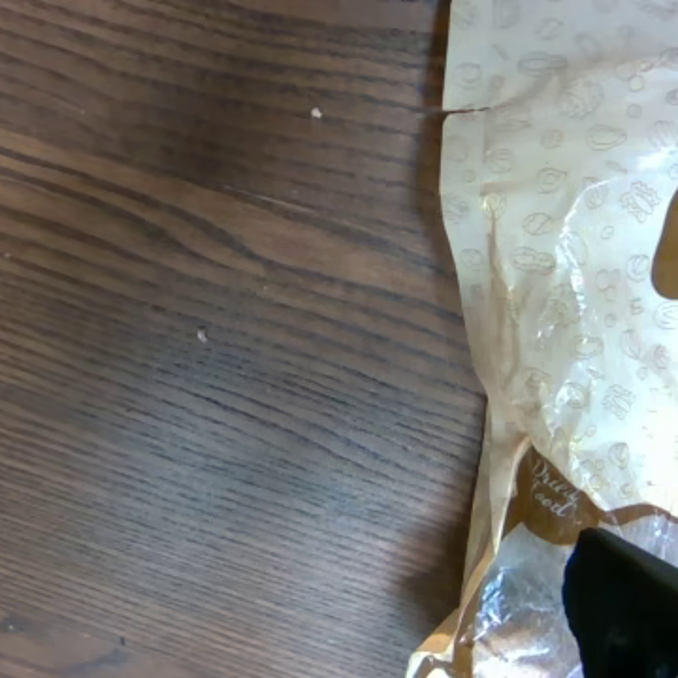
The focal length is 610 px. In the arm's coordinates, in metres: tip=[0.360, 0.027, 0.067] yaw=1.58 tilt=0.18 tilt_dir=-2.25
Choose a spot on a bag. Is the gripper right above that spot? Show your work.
Bag: at (656, 130)
Where the gripper would land: (301, 375)
Gap right in the image ≈ 0.066 m
Gap up in the image ≈ 0.063 m
Image right, in the arm's axes = (cos(yaw), sin(yaw)) = (cos(1.58), sin(1.58)) = (-0.009, 1.000)
Image up, in the arm's axes = (-sin(yaw), cos(yaw)) = (-1.000, -0.009)
Move = gap right × image right + gap up × image up = 0.066 × (-0.009, 1.000) + 0.063 × (-1.000, -0.009) = (-0.064, 0.065) m
Goal = tip + move = (0.360, 0.027) + (-0.064, 0.065) = (0.296, 0.092) m
Length of the move = √((-0.064)² + 0.065²) = 0.091 m
Lined up (within 0.02 m)? 0.091 ≥ 0.02, so no
